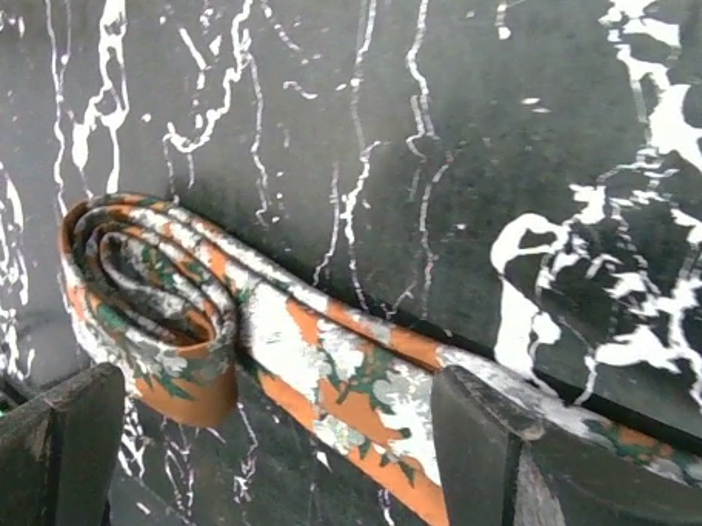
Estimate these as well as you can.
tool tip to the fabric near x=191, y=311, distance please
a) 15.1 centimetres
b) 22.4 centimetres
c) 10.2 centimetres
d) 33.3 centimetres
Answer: c)
